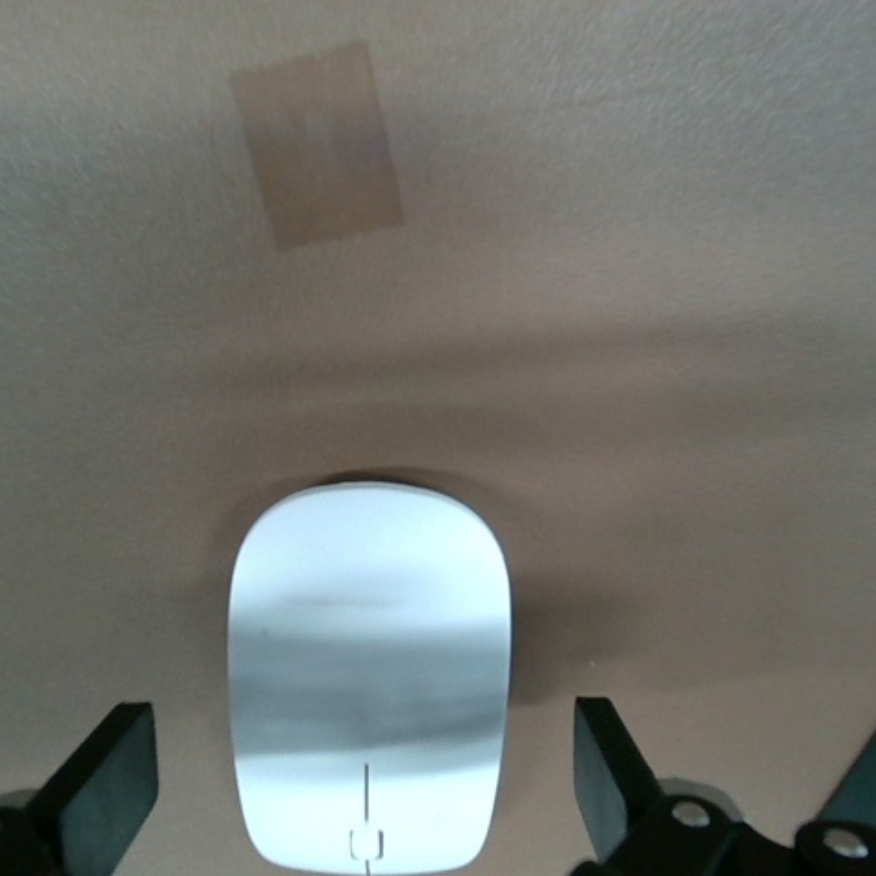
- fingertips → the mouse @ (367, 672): 0.015 m
